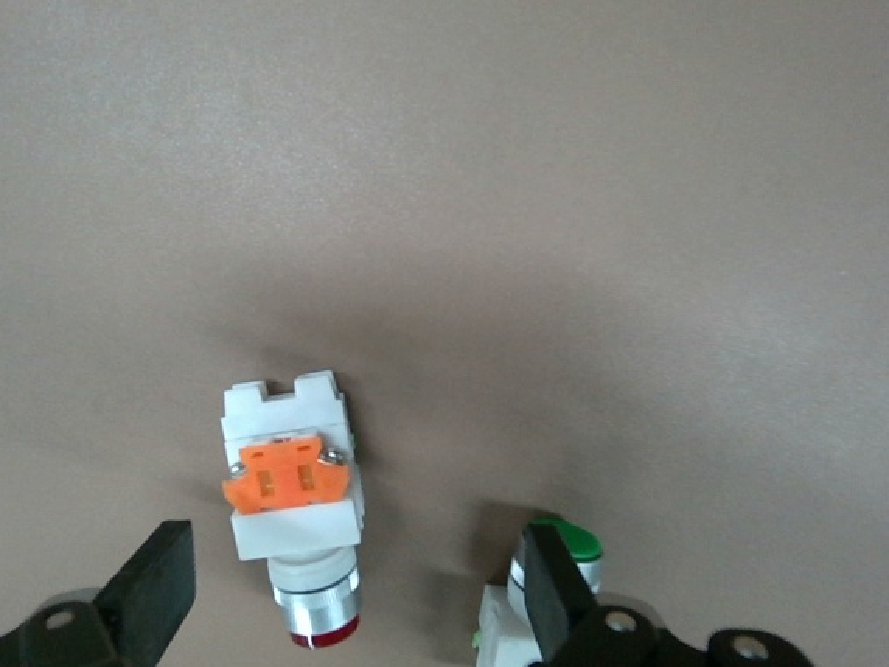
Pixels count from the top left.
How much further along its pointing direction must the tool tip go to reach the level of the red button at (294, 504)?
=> approximately 1.4 centimetres
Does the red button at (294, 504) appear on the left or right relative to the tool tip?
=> left
